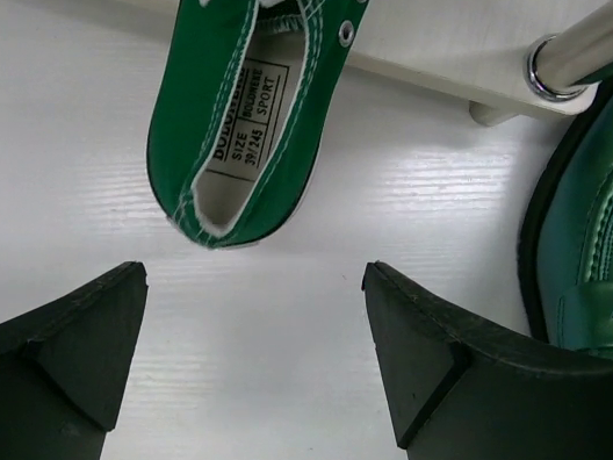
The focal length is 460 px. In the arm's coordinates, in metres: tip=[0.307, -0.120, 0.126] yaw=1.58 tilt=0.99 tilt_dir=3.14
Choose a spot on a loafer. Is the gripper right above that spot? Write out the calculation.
Loafer: at (578, 249)
Where the gripper would land: (258, 269)
Gap right in the image ≈ 0.154 m
Gap up in the image ≈ 0.008 m
Image right, in the arm's axes = (cos(yaw), sin(yaw)) = (cos(1.58), sin(1.58)) = (-0.009, 1.000)
Image up, in the arm's axes = (-sin(yaw), cos(yaw)) = (-1.000, -0.009)
Move = gap right × image right + gap up × image up = 0.154 × (-0.009, 1.000) + 0.008 × (-1.000, -0.009) = (-0.009, 0.154) m
Goal = tip + move = (0.307, -0.120) + (-0.009, 0.154) = (0.298, 0.034) m
Distance to move = √((-0.009)² + 0.154²) = 0.154 m
Lined up (within 0.02 m)? 0.154 ≥ 0.02, so no
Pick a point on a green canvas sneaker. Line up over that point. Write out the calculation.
Green canvas sneaker: at (233, 128)
Where the gripper would land: (258, 269)
Gap right in the image ≈ -0.008 m
Gap up in the image ≈ 0.052 m
Image right, in the arm's axes = (cos(yaw), sin(yaw)) = (cos(1.58), sin(1.58)) = (-0.009, 1.000)
Image up, in the arm's axes = (-sin(yaw), cos(yaw)) = (-1.000, -0.009)
Move = gap right × image right + gap up × image up = -0.008 × (-0.009, 1.000) + 0.052 × (-1.000, -0.009) = (-0.052, -0.008) m
Goal = tip + move = (0.307, -0.120) + (-0.052, -0.008) = (0.255, -0.128) m
Distance to move = √((-0.052)² + (-0.008)²) = 0.053 m
Lined up already (within 0.02 m)? 0.053 ≥ 0.02, so no
